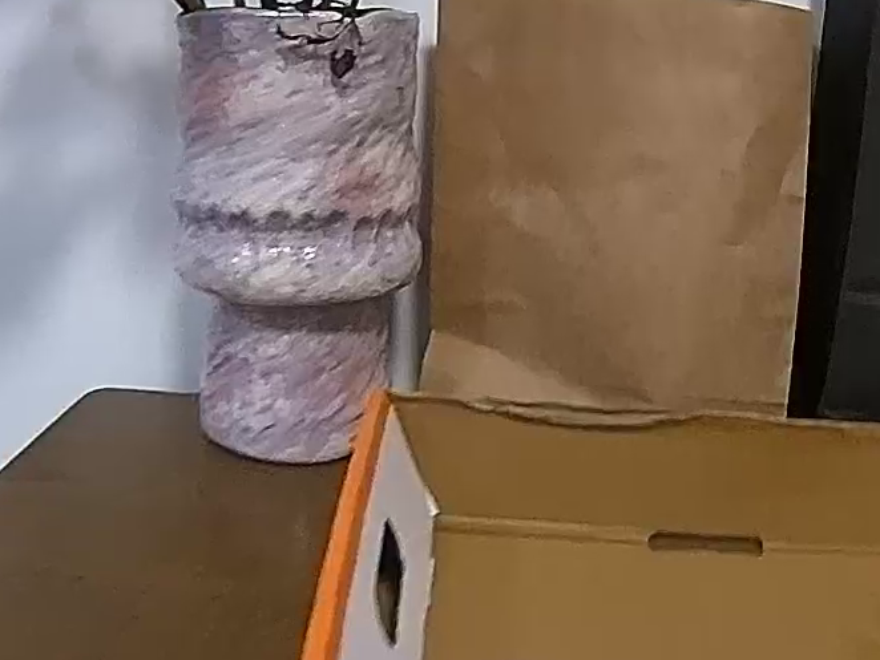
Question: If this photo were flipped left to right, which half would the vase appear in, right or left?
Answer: right

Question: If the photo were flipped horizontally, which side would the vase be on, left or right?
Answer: right

